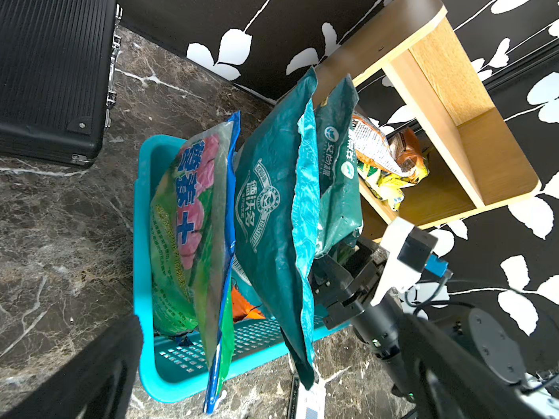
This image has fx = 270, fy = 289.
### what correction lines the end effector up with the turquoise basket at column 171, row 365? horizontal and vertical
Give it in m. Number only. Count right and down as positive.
(-0.103, 0.196)

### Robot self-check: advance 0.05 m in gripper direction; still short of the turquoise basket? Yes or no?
Yes

